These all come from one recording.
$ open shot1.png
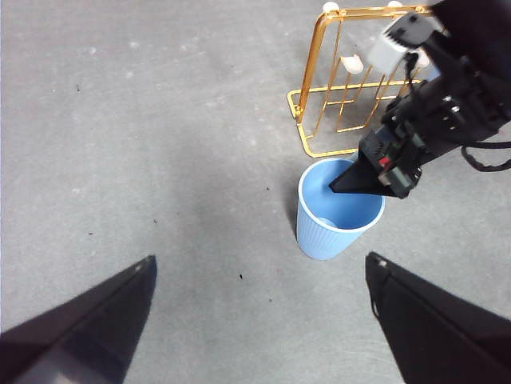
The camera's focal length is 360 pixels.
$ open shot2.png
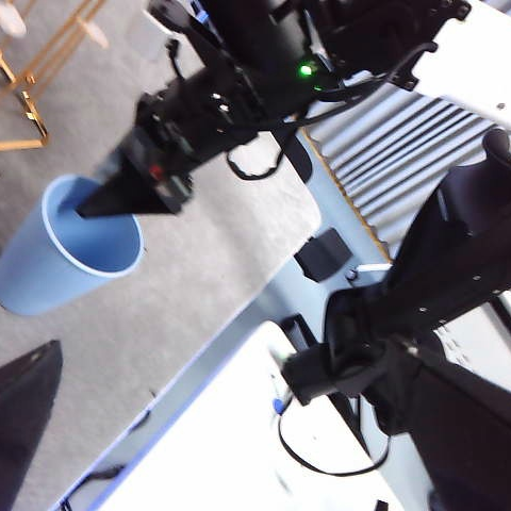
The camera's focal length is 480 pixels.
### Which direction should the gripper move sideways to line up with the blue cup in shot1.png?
right

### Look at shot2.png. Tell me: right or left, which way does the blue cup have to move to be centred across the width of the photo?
right

